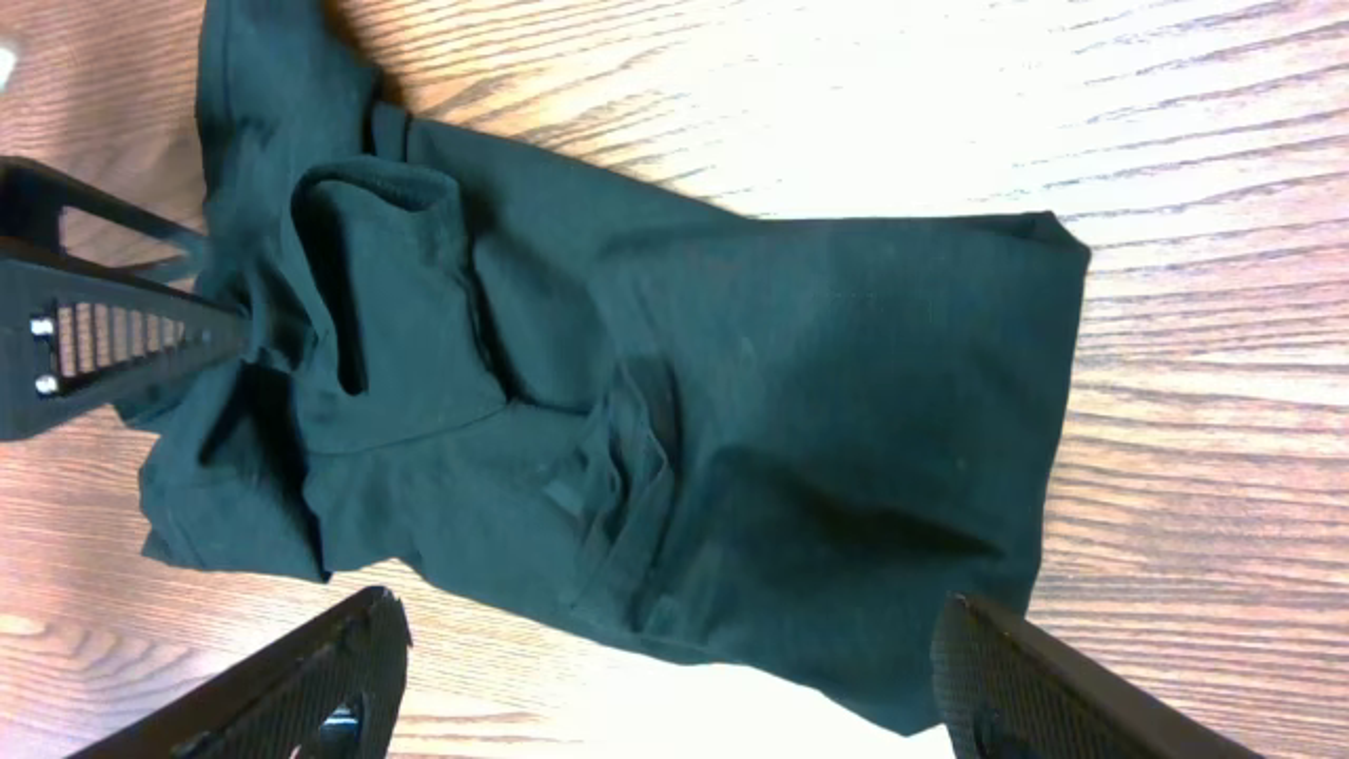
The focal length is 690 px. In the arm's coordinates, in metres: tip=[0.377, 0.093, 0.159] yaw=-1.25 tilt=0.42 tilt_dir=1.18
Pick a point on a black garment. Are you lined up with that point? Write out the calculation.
Black garment: pixel (681, 418)
Going straight down, the gripper lands at: (812, 410)
Error right in the picture ~ -0.048 m
Error up in the picture ~ -0.007 m
Picture right, in the arm's axes = (cos(yaw), sin(yaw)) = (cos(-1.25), sin(-1.25)) = (0.315, -0.949)
Picture up, in the arm's axes = (-sin(yaw), cos(yaw)) = (0.949, 0.315)
Move = error right * picture right + error up * picture up = -0.048 * (0.315, -0.949) + (-0.007) * (0.949, 0.315) = (-0.022, 0.043) m
Target = tip + move = (0.377, 0.093) + (-0.022, 0.043) = (0.355, 0.136) m
Distance to move = sqrt((-0.022)**2 + 0.043**2) = 0.048 m
Lined up (within 0.02 m)? 0.048 >= 0.02, so no
